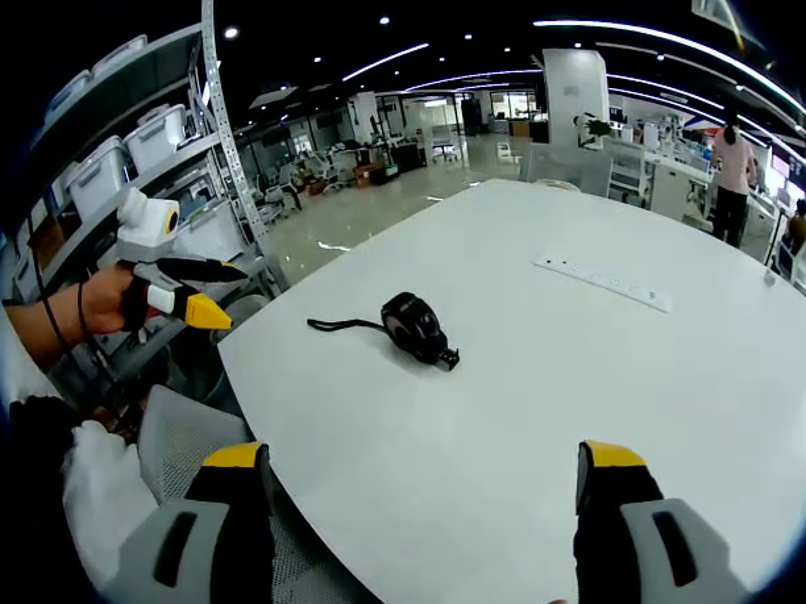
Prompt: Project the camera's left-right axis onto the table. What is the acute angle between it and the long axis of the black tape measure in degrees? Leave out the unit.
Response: 19

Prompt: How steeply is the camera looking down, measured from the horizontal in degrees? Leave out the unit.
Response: 36

